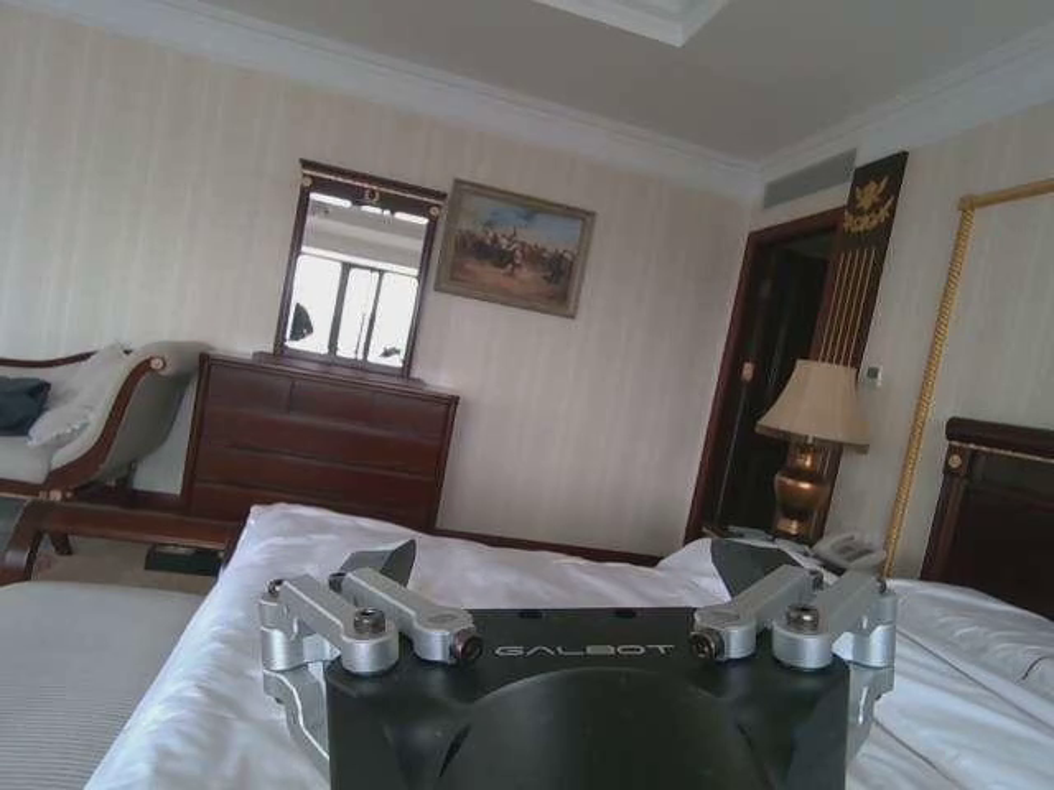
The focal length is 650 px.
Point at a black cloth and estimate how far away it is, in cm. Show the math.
Location: (23, 395)
Edge pixels: (25, 377), (25, 433)
Size in the image = 433 − 377 = 56 px
True size ≈ 23.7 cm
Depth = focal length × true size ÷ size in the image = 650 × 23.7 ÷ 56 = 275.1 cm
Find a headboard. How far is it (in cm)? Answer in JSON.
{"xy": [993, 519], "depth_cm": 198.0}
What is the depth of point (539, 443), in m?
3.677
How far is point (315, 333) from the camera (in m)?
3.316
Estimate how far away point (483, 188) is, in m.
3.447
